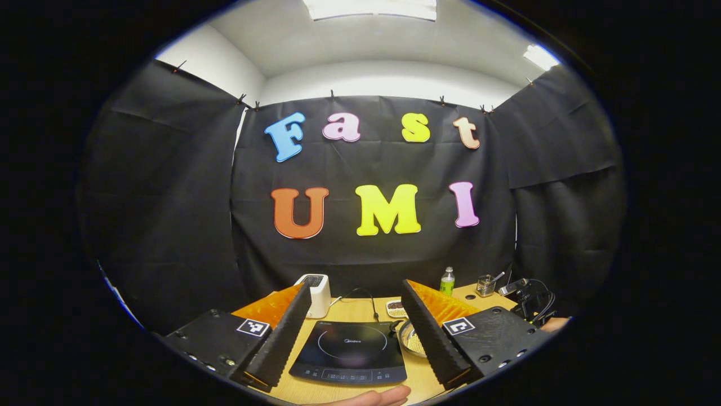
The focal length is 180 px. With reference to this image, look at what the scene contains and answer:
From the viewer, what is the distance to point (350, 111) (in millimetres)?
1029

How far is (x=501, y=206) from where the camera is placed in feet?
2.80

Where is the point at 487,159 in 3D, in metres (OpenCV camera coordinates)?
(0.838, -0.345, 0.923)

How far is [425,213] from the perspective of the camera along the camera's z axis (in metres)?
0.93

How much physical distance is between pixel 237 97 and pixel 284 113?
18.47 inches

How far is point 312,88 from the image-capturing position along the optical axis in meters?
1.12

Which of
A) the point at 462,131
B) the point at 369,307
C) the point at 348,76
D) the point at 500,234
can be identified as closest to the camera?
the point at 369,307

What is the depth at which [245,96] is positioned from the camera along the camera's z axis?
3.167 feet

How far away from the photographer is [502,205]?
2.795 feet

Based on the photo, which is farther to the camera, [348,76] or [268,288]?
[348,76]

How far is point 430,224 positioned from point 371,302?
21.58 inches

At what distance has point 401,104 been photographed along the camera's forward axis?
103.9 cm

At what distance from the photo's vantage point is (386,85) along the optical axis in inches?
44.46

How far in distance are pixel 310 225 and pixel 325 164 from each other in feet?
1.27

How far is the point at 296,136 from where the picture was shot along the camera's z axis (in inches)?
38.85

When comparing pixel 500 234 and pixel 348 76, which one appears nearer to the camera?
pixel 500 234

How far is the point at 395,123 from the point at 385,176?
0.42 metres

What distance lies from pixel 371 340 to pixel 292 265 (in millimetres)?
619

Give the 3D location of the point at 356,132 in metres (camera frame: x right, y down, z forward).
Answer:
(-0.014, -0.498, 1.003)

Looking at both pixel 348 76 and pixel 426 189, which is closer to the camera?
pixel 426 189

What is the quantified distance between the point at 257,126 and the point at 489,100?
1.98 metres

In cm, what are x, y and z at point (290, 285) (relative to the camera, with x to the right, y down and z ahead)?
(-36.8, 48.8, 83.7)

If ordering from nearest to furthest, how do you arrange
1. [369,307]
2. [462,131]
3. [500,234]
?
[369,307] < [500,234] < [462,131]
